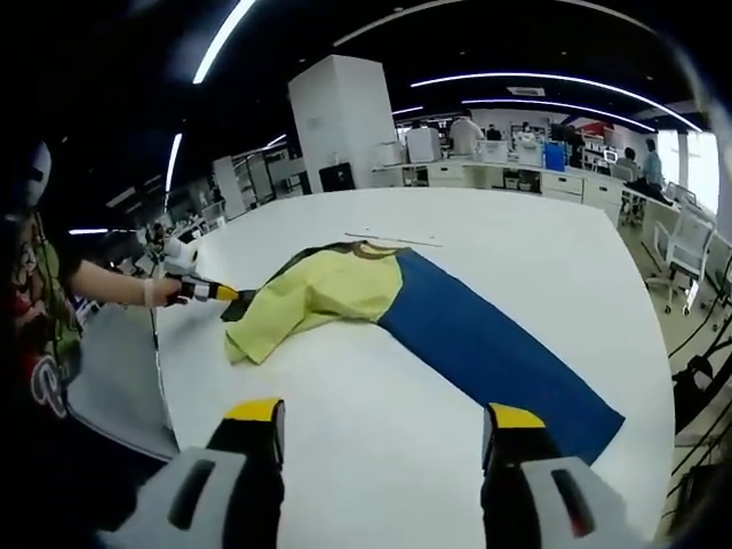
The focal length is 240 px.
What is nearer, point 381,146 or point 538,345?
point 538,345

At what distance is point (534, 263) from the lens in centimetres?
36.9

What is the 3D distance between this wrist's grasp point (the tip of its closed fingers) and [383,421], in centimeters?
9.6

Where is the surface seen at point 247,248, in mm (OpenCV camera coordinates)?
(-468, -151, 755)

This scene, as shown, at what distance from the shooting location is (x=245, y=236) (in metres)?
0.948

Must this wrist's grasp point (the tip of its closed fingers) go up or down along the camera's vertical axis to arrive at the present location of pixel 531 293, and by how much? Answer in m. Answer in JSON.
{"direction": "up", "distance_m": 0.052}

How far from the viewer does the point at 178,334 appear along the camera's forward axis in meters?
0.382

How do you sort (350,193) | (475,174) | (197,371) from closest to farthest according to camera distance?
(197,371) < (350,193) < (475,174)

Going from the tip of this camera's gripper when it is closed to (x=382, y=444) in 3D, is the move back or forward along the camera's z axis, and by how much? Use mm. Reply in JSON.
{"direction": "forward", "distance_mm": 51}

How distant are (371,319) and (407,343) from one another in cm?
6.8

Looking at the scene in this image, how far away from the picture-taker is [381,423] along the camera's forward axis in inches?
7.75

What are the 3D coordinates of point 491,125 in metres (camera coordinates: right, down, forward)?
(2.936, -4.386, 4.760)

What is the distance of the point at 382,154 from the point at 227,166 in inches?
184.68

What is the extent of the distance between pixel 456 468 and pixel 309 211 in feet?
3.639

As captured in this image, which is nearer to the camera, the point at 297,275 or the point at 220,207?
the point at 297,275

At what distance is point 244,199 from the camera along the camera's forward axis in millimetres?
5208

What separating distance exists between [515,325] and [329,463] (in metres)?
0.255

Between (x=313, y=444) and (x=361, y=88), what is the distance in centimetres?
357.4

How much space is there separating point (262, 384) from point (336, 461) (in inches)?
5.52

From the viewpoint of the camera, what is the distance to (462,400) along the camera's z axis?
200 millimetres

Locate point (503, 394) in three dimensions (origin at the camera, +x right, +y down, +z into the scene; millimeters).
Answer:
(118, 98, 193)

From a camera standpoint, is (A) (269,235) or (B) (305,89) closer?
(A) (269,235)

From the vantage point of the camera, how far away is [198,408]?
22.4 centimetres

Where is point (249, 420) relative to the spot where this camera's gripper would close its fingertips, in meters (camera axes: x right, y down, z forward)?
(-0.066, -0.001, -0.048)

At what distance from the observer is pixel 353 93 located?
2306 millimetres

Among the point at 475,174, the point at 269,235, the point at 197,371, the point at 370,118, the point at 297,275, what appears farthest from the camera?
the point at 370,118

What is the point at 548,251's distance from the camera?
399mm
